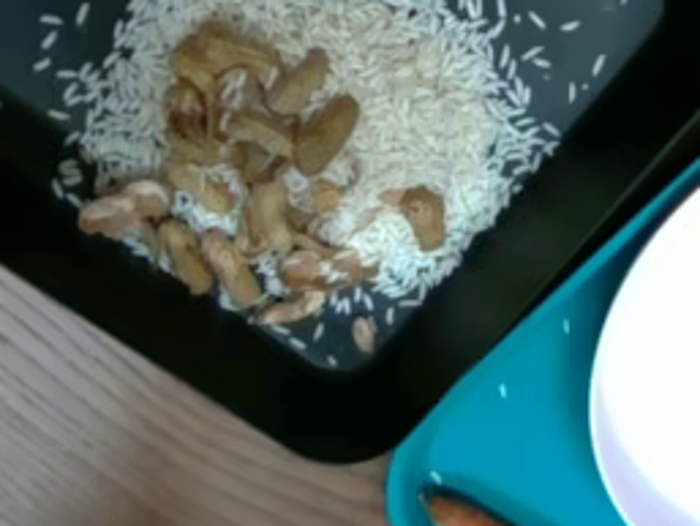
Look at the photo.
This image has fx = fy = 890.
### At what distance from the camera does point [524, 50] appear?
0.27 m

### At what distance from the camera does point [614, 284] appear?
0.29 m

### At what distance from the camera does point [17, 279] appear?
0.29 m

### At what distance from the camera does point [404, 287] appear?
0.29 m

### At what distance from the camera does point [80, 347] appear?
0.30 m

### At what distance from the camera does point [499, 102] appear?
0.27 m

